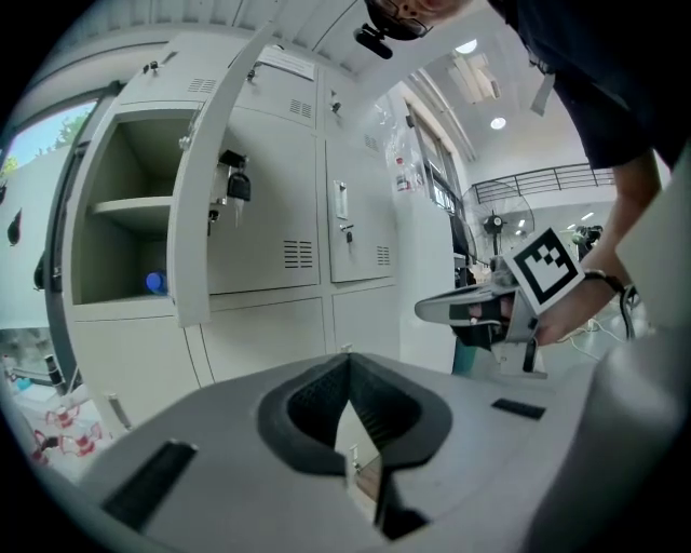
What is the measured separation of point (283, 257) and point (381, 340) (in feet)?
1.354

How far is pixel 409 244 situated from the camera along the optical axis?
22.05 inches

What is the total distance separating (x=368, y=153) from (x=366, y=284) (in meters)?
0.484

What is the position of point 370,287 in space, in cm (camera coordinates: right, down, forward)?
(7.3, 3.7, 49.3)

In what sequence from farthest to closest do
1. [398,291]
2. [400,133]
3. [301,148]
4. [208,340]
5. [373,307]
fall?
[400,133], [398,291], [373,307], [301,148], [208,340]

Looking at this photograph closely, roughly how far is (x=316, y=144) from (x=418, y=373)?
535mm

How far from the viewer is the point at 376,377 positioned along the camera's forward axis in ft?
0.255

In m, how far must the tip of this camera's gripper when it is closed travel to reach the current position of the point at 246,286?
0.259

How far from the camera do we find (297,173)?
0.343 metres

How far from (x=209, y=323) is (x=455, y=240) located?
87.29 inches

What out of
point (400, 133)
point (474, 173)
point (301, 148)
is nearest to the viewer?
point (301, 148)

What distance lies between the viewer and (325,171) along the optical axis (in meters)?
0.395

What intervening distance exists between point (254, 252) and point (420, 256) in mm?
537

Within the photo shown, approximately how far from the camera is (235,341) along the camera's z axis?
0.261 meters

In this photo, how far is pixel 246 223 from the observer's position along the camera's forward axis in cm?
27.5

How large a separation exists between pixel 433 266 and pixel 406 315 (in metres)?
0.253

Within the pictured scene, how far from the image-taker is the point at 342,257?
0.418 meters

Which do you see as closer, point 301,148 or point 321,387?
point 321,387

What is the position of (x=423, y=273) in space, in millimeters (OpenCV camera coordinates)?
(293, -8, 588)

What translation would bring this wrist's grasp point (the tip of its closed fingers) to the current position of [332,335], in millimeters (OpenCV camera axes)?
(-46, 99, 291)

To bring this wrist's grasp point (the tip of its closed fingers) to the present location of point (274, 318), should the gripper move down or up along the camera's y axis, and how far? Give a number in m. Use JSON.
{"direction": "down", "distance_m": 0.033}

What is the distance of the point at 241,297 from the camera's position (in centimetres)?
27.2

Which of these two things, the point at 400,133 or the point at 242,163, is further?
the point at 400,133

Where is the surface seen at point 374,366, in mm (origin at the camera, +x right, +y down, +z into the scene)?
(16, 52, 86)

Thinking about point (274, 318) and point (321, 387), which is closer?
point (321, 387)

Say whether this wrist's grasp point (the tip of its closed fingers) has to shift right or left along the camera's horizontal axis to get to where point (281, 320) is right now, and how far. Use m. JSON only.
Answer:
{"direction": "left", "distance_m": 0.146}

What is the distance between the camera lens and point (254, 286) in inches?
11.24
